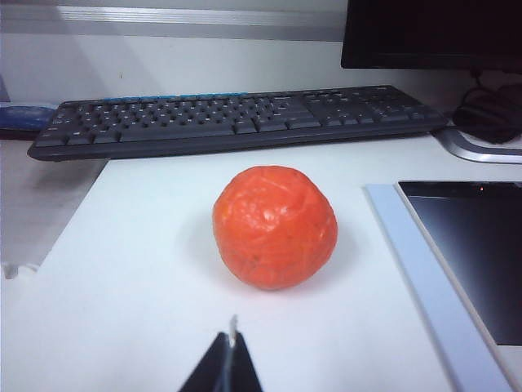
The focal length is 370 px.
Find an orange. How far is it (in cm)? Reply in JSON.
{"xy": [275, 228], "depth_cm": 19.6}
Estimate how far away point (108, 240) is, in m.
0.269
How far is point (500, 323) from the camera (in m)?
0.215
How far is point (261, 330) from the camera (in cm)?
20.8
